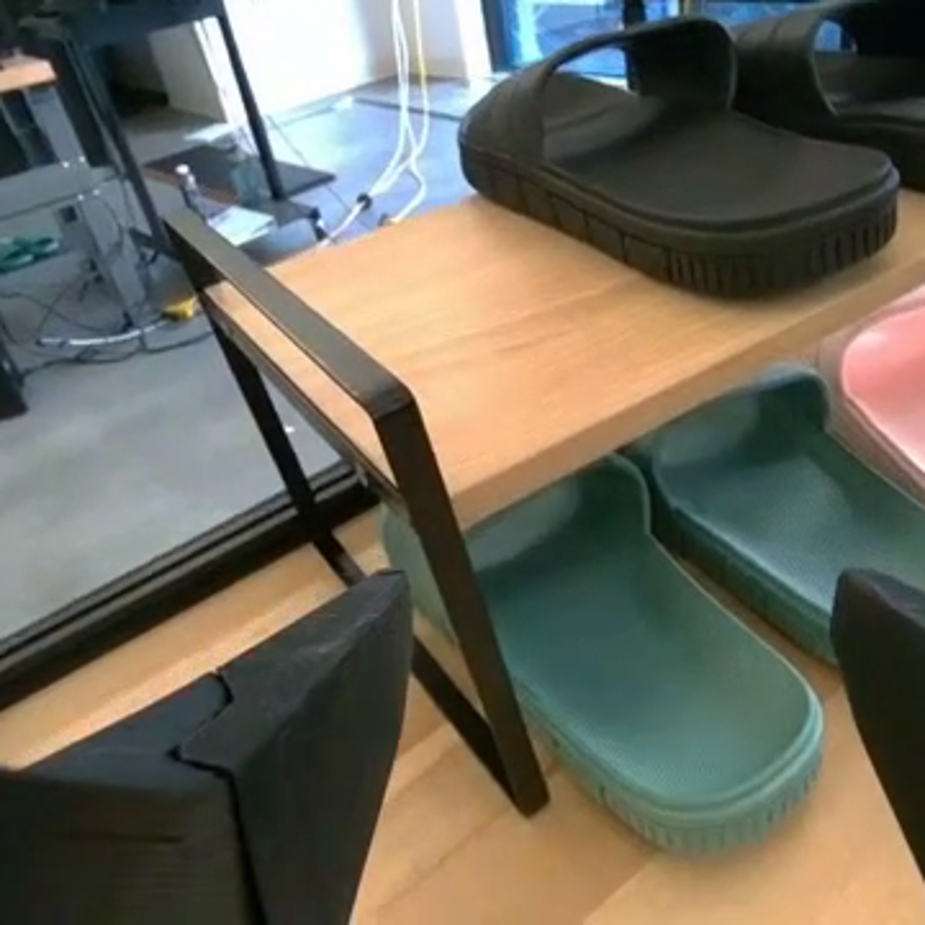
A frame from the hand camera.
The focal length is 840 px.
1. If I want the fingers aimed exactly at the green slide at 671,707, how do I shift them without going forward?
4.0 cm right / 12.4 cm down
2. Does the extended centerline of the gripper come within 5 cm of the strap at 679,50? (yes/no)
no
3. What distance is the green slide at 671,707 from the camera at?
29.3 cm
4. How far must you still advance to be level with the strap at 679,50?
31.4 cm
